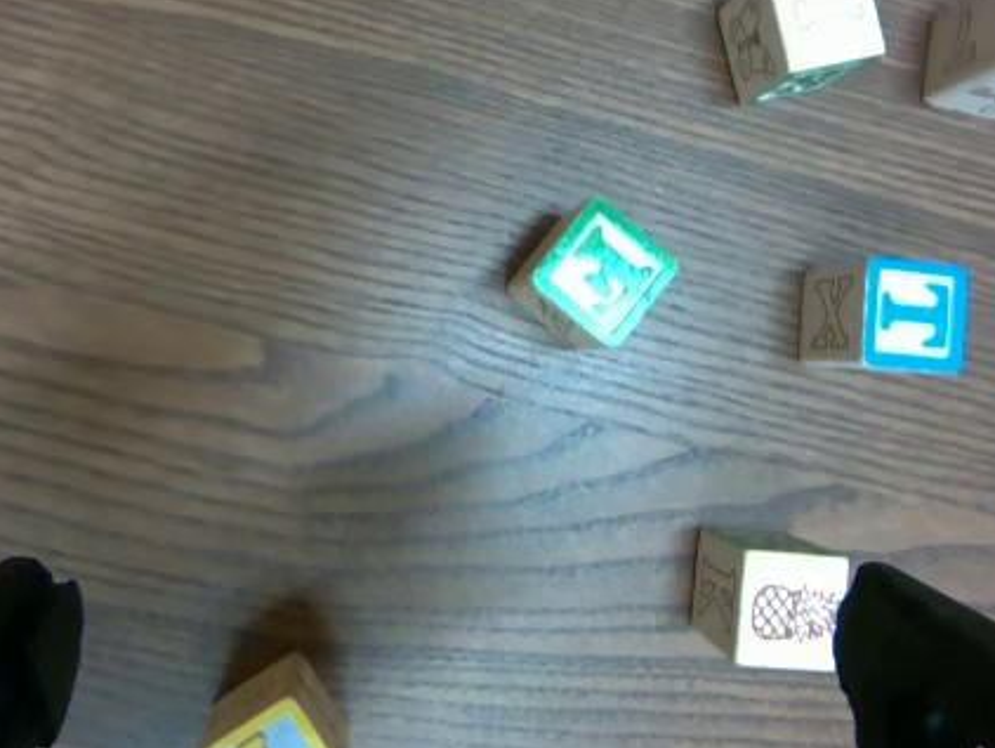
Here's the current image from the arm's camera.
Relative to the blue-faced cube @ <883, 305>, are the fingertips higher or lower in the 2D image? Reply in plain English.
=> The fingertips are lower in the 2D image.
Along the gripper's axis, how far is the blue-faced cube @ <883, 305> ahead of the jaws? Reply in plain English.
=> That'd be 12.2 cm.
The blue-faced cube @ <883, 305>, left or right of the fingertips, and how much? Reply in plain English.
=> Roughly 12.5 cm to the right for the blue-faced cube @ <883, 305>.
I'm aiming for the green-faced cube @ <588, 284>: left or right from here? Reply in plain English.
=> right
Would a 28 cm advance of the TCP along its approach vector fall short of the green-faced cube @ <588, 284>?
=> No
